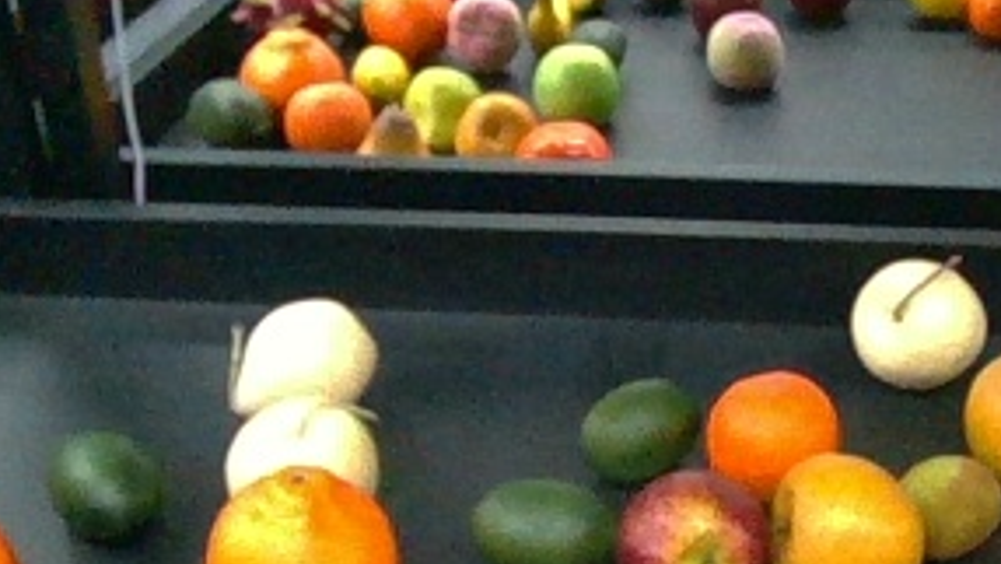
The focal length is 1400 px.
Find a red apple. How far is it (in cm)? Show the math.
Pixel: (694, 551)
Edges: (617, 546), (768, 546)
Size in pixels = 768 − 617 = 151 px
Real size ≈ 7.9 cm
Depth = focal length × real size ÷ size in pixels = 1400 × 7.9 ÷ 151 = 73.2 cm
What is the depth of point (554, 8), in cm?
166.7
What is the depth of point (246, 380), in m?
0.878
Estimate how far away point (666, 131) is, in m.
1.449
